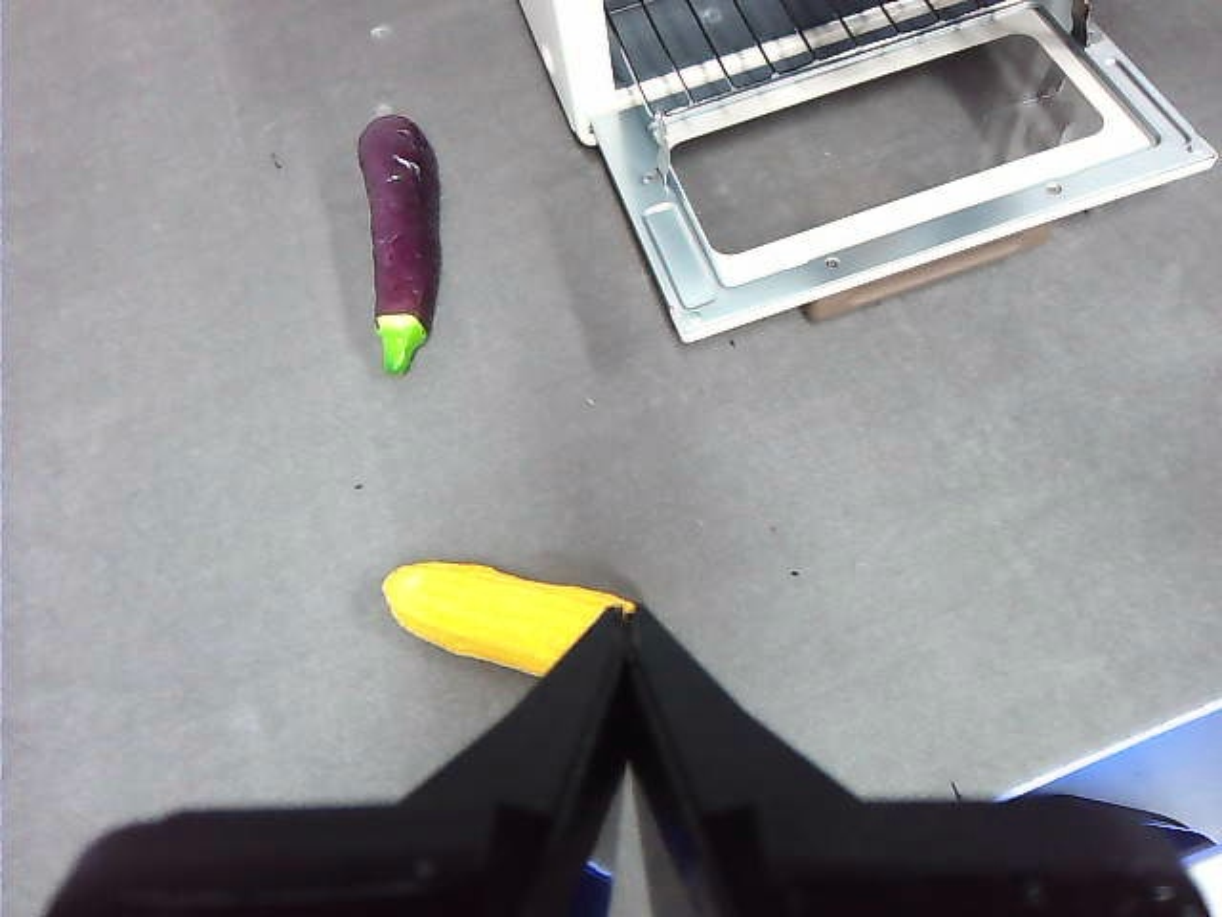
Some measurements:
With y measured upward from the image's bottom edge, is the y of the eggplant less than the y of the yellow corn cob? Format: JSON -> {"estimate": "no"}
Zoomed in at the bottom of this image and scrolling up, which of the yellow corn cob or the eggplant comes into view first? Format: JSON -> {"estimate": "the yellow corn cob"}
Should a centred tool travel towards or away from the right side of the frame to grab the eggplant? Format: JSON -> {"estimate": "away from"}
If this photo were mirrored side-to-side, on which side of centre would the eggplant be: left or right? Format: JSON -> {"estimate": "right"}
